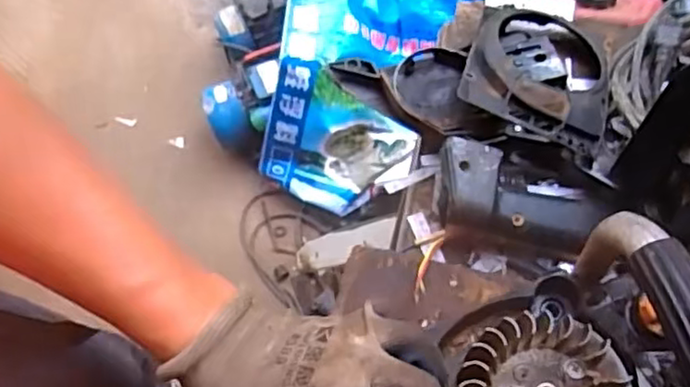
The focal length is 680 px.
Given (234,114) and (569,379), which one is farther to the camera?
(234,114)

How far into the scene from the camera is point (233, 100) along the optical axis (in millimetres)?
1390

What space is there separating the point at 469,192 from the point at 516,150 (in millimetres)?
87

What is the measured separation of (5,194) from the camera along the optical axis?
333 mm

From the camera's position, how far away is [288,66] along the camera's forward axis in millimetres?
1294

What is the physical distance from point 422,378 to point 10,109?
0.239 meters

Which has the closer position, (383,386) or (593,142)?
(383,386)

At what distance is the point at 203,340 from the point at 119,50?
1.455 meters

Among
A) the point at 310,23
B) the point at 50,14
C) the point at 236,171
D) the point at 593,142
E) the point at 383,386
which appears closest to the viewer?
the point at 383,386

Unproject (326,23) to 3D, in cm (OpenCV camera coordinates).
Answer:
(-3.4, -32.0, 128.8)

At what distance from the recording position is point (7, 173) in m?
0.334

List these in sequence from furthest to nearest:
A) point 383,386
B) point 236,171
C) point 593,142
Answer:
point 236,171
point 593,142
point 383,386

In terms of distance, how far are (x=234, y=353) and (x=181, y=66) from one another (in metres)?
1.303

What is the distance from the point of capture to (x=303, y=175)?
4.560 ft

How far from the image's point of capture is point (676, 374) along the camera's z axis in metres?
0.353

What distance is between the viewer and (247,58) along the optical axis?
1.398 m

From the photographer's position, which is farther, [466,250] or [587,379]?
[466,250]

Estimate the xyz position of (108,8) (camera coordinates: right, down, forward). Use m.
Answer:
(-0.577, -0.453, 1.717)

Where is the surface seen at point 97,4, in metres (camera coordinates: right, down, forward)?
(-0.606, -0.466, 1.726)

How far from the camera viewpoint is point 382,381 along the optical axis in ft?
1.093

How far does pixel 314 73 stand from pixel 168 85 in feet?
1.372

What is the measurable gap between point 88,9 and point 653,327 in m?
1.655

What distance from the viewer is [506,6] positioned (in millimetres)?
596
